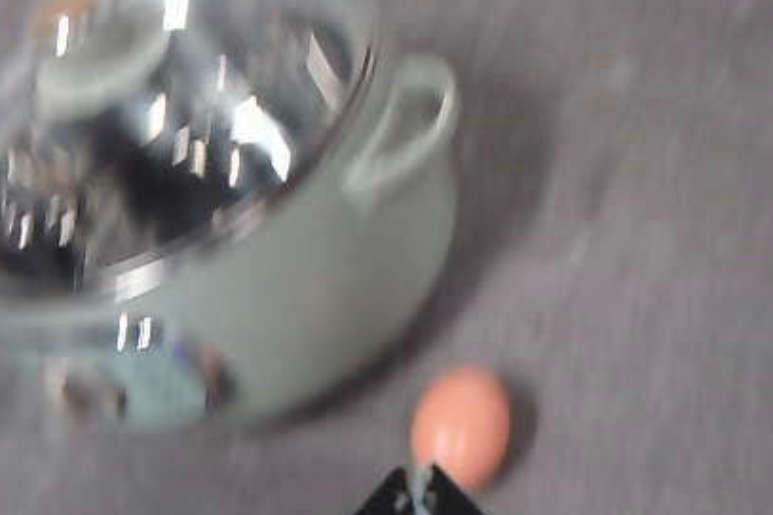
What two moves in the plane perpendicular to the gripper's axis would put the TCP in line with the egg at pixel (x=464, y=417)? Right by 21 mm, down by 100 mm
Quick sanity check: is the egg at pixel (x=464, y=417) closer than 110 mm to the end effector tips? Nope
